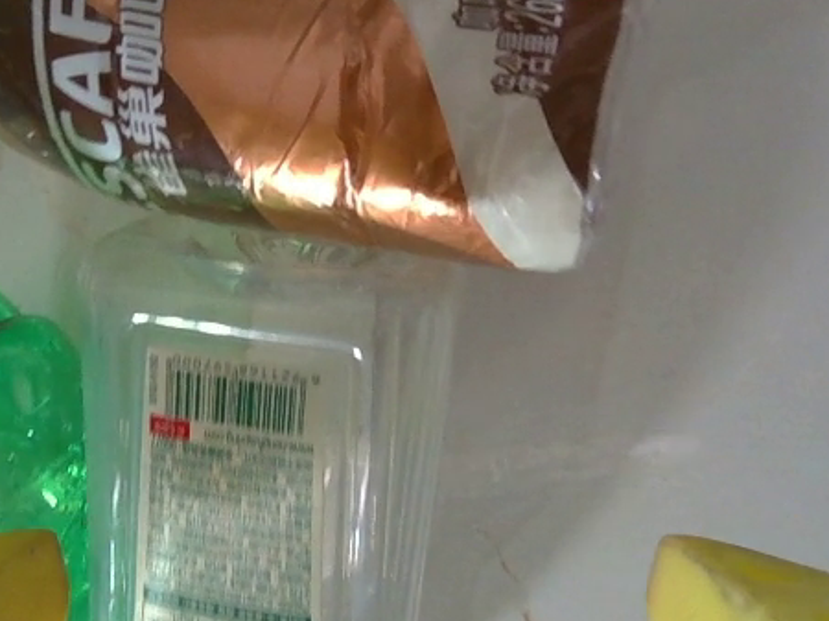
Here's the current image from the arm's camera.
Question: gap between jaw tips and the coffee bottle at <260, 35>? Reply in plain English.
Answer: The straight-line distance between the gripper tips and the coffee bottle at <260, 35> is 6.8 cm.

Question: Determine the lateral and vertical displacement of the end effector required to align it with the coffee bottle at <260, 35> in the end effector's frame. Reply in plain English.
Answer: Aligning the claw with the coffee bottle at <260, 35> in the gripper's frame takes 1.2 cm to the left and 6.3 cm up.

